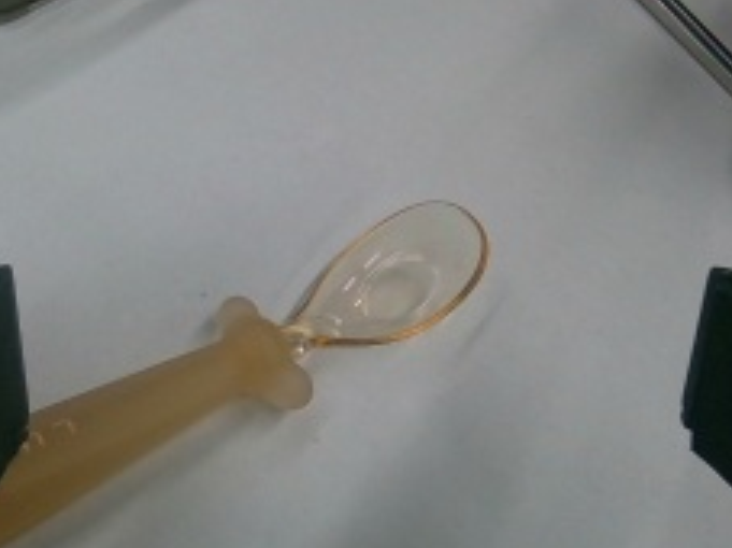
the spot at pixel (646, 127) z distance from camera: 0.226m.
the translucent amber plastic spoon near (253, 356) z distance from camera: 0.138m.
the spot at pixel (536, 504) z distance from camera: 0.145m.
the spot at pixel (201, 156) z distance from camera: 0.178m.
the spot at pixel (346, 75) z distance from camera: 0.209m.
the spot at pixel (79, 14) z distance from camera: 0.200m.
